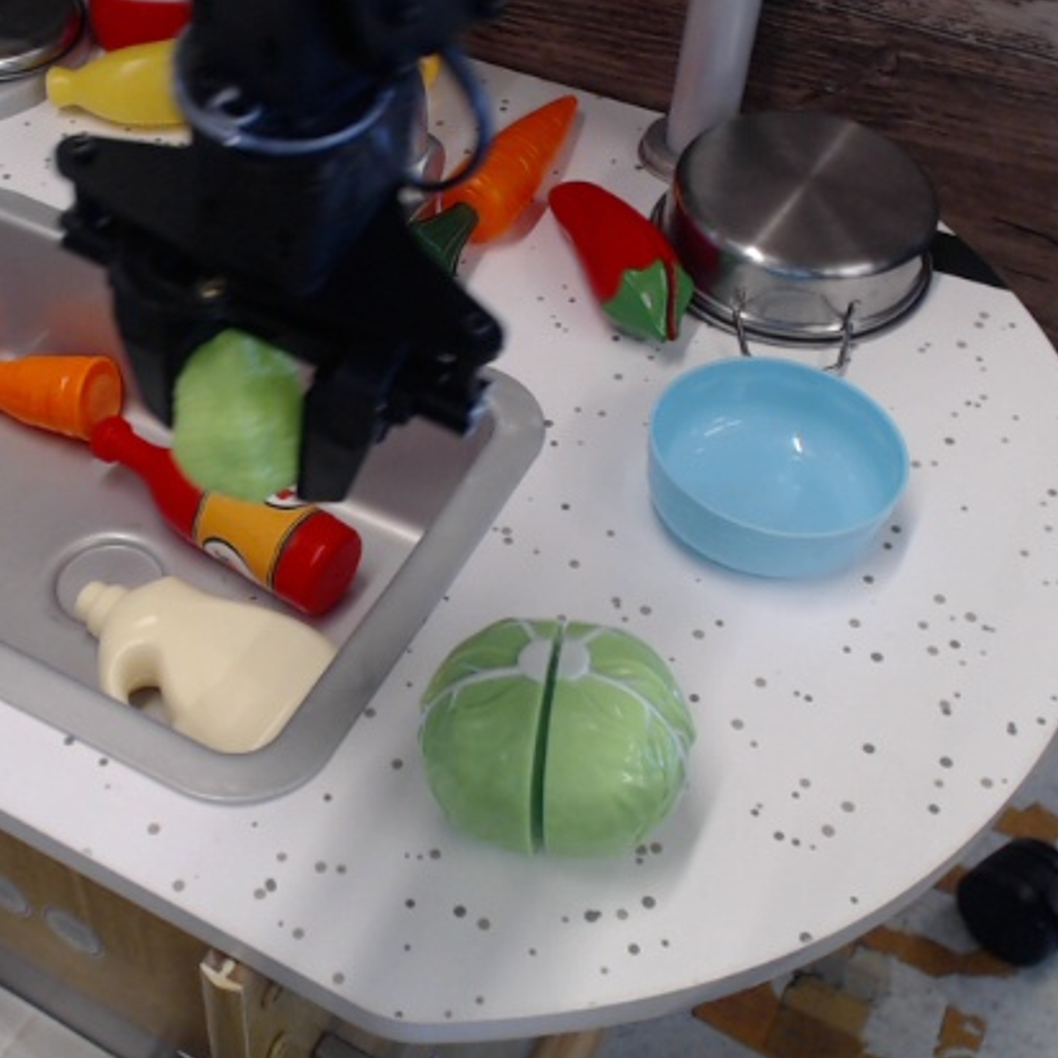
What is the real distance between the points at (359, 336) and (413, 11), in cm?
7.8
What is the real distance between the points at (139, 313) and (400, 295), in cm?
6.0
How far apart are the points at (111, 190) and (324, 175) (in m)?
0.059
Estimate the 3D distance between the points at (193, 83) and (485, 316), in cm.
7.5
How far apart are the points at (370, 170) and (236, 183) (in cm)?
3.0
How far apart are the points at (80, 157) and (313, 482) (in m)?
0.088
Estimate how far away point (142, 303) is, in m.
0.331
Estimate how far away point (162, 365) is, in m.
0.350
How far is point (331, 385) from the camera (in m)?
0.319
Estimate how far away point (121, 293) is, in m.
0.332
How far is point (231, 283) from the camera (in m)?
0.312
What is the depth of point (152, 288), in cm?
33.0
